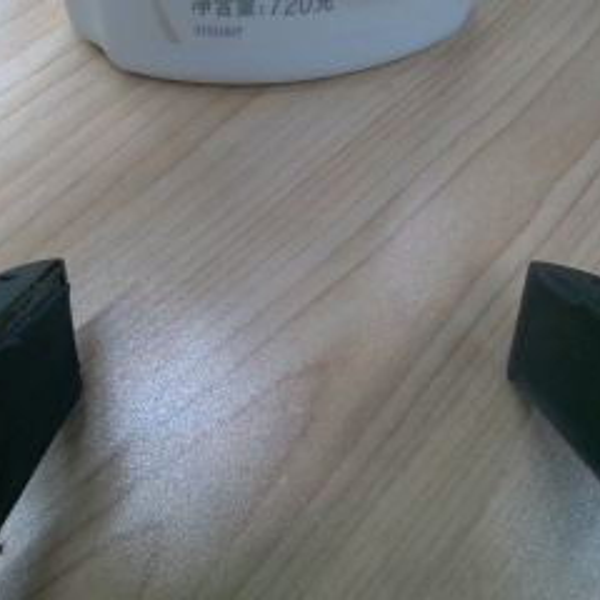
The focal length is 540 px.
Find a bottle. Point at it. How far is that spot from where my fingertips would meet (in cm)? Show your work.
Where the fingertips would meet: at (308, 309), depth ~ 11.2 cm
Bottle: at (188, 41), depth ~ 11.9 cm
Forward = object depth - fingertip depth = 11.9 - 11.2 = 0.7 cm
Right of the fingertips ~ -2.6 cm
Down from the fingertips ~ -5.9 cm
Total distance = sqrt(forward**2 + right**2 + down**2) = sqrt(0.7**2 + (-2.6)**2 + (-5.9)**2) = 6.5 cm
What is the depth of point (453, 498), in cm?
9.4
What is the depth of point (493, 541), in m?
0.091
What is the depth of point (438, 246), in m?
0.115
